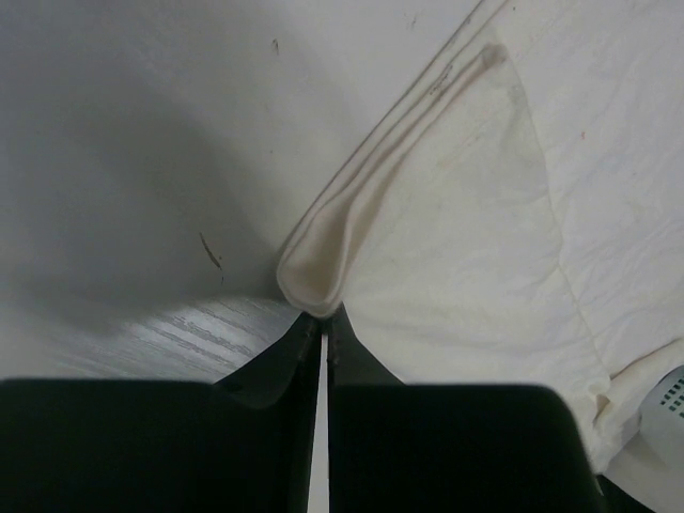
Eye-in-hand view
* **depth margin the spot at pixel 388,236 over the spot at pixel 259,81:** 5.3cm.
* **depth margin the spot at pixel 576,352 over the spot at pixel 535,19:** 19.7cm.
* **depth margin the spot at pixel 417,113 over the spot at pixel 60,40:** 5.4cm.
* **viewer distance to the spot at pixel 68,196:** 9.6cm.
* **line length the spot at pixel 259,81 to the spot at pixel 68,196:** 5.3cm.
